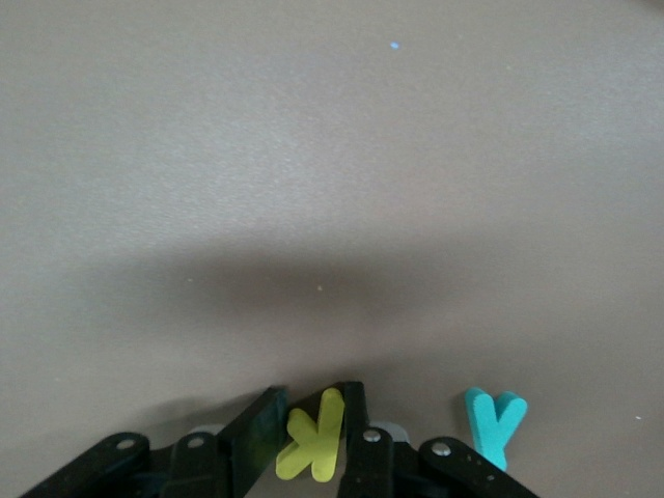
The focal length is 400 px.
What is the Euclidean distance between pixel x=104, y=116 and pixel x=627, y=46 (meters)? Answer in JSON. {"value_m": 0.210}
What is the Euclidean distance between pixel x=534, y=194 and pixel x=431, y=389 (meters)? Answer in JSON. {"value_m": 0.091}
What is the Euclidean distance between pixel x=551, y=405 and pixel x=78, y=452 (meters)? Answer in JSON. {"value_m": 0.188}
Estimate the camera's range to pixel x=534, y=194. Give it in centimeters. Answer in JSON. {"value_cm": 16.5}
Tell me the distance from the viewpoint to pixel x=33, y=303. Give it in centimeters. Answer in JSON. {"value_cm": 14.0}
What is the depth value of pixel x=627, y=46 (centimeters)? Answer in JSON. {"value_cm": 16.8}
